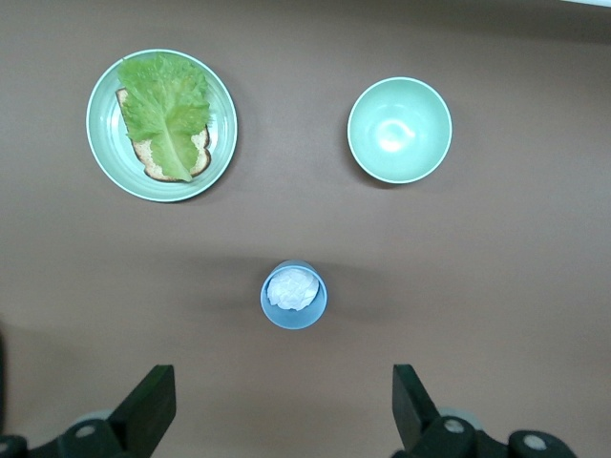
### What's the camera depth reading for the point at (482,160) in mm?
Approx. 534 millimeters.

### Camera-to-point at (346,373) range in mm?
Approx. 563 millimeters.

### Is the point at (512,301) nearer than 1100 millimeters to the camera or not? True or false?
True.

